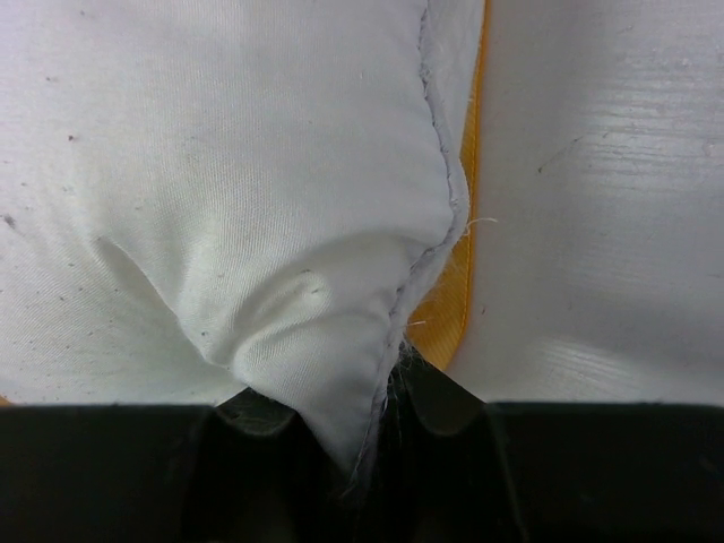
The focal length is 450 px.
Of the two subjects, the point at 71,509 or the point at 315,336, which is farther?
the point at 315,336

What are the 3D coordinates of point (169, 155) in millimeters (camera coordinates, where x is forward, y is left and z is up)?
(103, 44, 27)

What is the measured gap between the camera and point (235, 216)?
99 mm

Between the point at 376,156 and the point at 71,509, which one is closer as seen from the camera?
the point at 71,509

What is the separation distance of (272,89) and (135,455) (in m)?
0.09

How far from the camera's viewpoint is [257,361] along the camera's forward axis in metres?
0.09

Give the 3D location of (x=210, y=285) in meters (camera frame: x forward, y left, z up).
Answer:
(0.101, 0.034, -0.004)

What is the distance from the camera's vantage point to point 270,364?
0.09 meters

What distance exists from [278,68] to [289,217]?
35mm

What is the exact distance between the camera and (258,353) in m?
0.09

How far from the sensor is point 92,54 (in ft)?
0.36

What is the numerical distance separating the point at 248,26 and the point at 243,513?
9.9cm

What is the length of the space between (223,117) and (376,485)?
0.288 feet

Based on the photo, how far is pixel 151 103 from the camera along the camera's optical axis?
10.5 centimetres

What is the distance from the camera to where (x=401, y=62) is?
118 mm

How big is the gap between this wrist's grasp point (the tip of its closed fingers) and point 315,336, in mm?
59

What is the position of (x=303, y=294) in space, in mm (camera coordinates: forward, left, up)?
(95, 12, -5)

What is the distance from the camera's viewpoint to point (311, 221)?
9.9cm

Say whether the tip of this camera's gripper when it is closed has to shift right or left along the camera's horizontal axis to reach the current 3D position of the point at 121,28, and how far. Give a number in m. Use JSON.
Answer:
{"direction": "left", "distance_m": 0.055}

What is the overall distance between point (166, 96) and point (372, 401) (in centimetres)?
8.4

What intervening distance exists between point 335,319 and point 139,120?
2.67 inches

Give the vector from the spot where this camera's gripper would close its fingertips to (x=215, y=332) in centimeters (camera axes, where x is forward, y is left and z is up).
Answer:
(-5.0, 2.9, 0.5)

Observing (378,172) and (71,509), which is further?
(378,172)

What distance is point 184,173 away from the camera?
0.10 meters
